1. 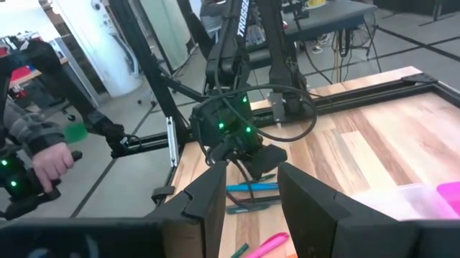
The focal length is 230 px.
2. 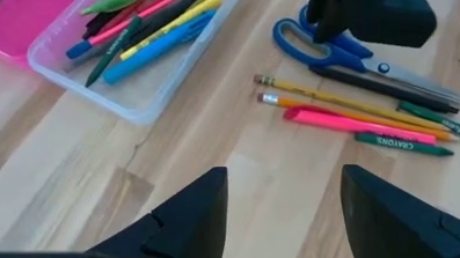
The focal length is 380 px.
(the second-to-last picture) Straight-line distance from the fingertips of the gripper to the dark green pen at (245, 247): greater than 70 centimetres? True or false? false
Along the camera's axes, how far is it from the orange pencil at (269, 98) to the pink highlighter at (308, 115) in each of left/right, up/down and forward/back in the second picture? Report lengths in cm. 3.6 centimetres to the right, 1.6 centimetres down, 1.4 centimetres back
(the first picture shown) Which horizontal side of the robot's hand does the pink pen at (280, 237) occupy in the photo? right
